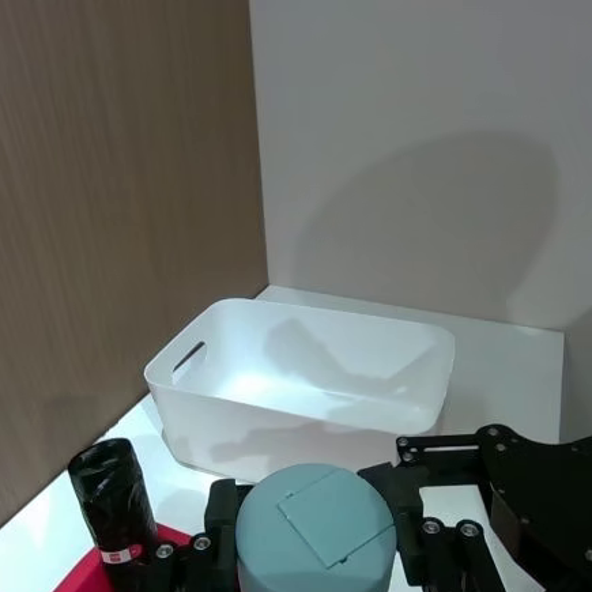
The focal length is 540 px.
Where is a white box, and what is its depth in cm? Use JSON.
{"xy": [193, 365], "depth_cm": 64.5}
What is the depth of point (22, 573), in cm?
48.8
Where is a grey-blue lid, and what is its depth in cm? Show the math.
Pixel: (313, 525)
Opposite edges: (237, 544), (394, 529)
Span in the image = √((394 - 237)² + (544 - 529)²) = 158 px
Real span ≈ 4.9 cm
Distance from the camera = focal length × real span / span in the image = 540 × 4.9 / 158 = 16.7 cm
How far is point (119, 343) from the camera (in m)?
0.636
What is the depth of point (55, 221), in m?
0.524
